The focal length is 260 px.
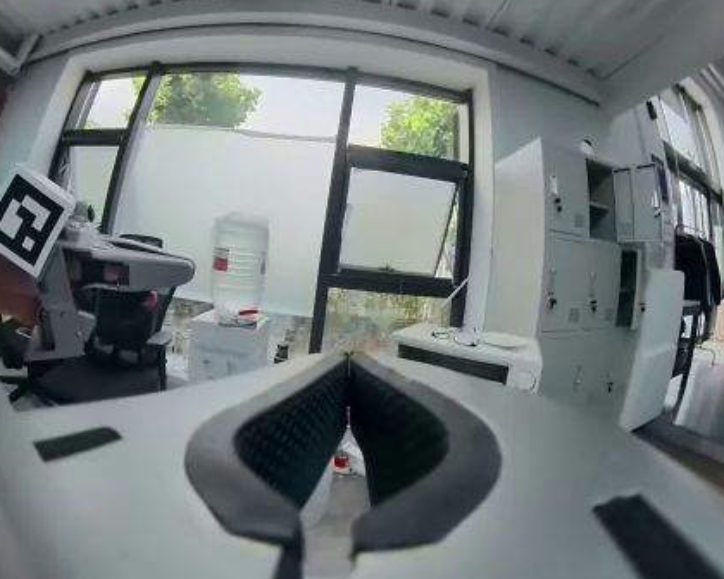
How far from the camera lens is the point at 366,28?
1.13 m

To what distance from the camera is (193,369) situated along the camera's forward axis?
1.05 metres

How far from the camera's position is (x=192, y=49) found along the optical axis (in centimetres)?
113.6

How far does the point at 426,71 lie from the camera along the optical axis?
55.26 inches

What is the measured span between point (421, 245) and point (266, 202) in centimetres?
115.1

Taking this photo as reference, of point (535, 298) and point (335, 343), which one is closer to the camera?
point (535, 298)

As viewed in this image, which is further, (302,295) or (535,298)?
(302,295)

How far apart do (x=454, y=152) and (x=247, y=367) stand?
1902mm

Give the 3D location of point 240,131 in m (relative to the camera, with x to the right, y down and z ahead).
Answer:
(-0.853, -1.062, 1.466)

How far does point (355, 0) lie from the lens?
3.347ft

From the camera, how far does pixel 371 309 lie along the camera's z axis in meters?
1.81

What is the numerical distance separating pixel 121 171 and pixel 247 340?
1680 millimetres

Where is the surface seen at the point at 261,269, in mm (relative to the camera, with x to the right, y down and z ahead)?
(-462, -80, 1149)

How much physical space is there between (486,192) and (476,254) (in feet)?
1.29

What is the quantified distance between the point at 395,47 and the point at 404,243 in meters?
1.38

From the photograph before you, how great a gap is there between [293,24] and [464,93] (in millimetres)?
1369

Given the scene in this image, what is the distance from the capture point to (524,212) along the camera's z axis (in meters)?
1.12

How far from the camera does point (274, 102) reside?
1.47 m

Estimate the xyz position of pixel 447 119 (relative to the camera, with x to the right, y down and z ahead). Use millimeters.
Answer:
(680, -1262, 1660)

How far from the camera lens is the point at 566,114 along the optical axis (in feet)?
4.63

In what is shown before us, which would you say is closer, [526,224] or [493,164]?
[526,224]
